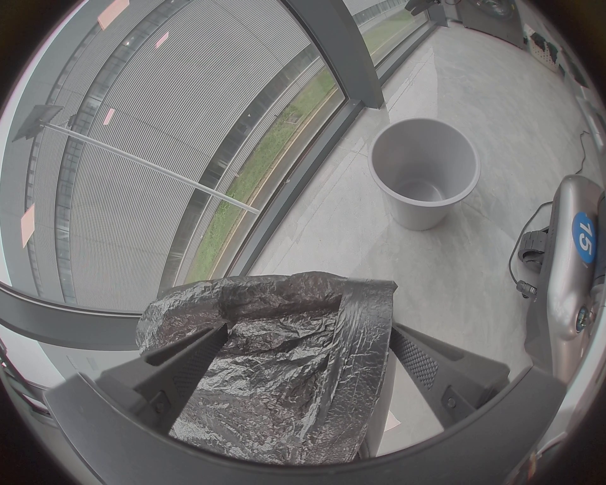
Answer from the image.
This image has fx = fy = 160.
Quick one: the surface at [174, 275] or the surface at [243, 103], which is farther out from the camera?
surface at [174, 275]
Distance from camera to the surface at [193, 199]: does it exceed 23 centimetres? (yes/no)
yes
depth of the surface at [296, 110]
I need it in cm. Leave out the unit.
54.1
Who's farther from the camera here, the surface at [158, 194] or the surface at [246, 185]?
surface at [246, 185]
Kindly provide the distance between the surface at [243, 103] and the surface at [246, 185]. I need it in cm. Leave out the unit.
30.6
